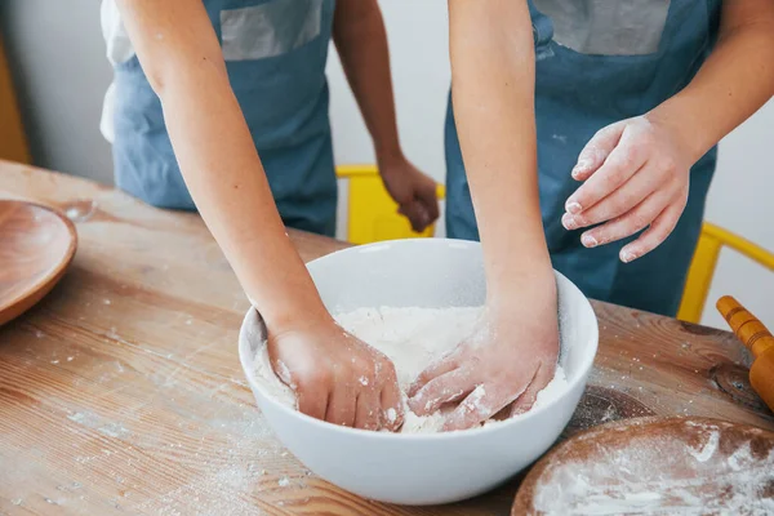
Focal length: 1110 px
Question: Say which is nearer to the lens: the white ceramic bowl located at <437, 450> or point <494, 339>. Answer in JSON.
Answer: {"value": "white ceramic bowl located at <437, 450>"}

Question: What's the camera's distance to point <369, 387>? Give it in centimeters. Answer in JSON.
Answer: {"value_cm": 94.2}

Question: Checking: how far is point <208, 111> from my camera right now? Give it in centimeters. Answer in JSON.
Answer: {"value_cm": 97.7}

Question: Quick one: depth of point <54, 395>? Give it in centimeters. Answer in JSON.
Answer: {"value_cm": 105.0}

Question: distance the white ceramic bowl located at <437, 450> and point <208, 111>
Give it in centimeters. Answer in JSON.
Answer: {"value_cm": 36.7}

Question: Length of the straight line joining point <54, 395> and point <494, 339>? Give it in centimeters. Answer in JSON.
Answer: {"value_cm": 42.0}

